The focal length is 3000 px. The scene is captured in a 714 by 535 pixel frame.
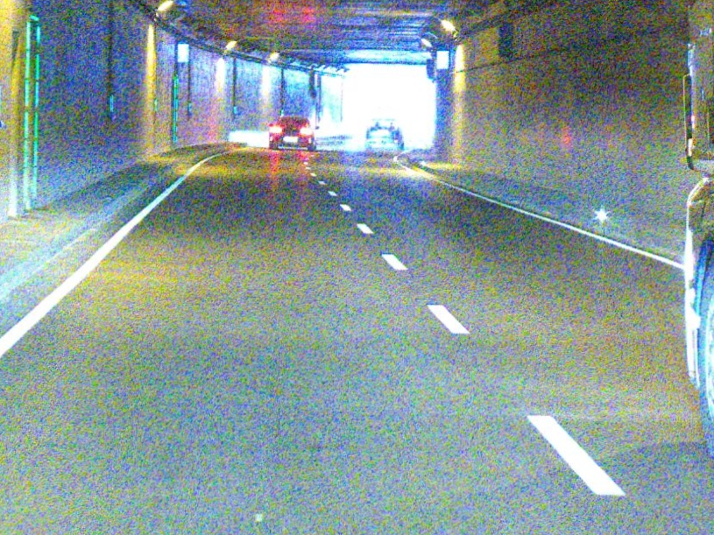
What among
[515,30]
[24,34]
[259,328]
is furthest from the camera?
[515,30]

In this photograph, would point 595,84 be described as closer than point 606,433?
No

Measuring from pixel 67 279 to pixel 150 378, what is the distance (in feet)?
30.9

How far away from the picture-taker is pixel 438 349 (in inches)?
782

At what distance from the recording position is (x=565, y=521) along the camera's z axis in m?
11.7

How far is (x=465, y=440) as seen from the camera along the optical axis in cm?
1437

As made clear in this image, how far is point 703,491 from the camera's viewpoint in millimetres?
12541

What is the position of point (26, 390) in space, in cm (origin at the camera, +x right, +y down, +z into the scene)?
(-183, 67, 1662)

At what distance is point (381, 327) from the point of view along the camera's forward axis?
21.8m

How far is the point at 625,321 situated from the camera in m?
22.9

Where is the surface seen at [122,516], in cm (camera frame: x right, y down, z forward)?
(-91, 96, 1168)

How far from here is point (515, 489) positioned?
12.7m

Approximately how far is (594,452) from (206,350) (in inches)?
231

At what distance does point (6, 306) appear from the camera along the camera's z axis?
22156 millimetres

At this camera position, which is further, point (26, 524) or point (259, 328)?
point (259, 328)

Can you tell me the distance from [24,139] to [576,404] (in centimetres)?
1667

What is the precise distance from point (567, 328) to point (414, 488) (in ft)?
30.1

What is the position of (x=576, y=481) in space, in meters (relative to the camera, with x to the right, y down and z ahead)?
(0.95, 0.92, 13.03)

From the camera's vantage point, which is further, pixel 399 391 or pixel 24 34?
pixel 24 34

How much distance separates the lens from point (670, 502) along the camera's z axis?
12.3 m

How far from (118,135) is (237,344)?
102 feet

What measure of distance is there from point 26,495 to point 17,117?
19.6m

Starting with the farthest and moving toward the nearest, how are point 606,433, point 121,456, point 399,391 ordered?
point 399,391
point 606,433
point 121,456
